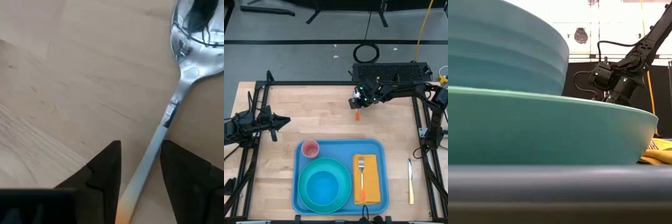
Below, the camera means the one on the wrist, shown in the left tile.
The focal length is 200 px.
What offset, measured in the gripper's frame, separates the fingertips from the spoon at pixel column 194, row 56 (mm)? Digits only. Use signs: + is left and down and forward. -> (-19, -49, -12)
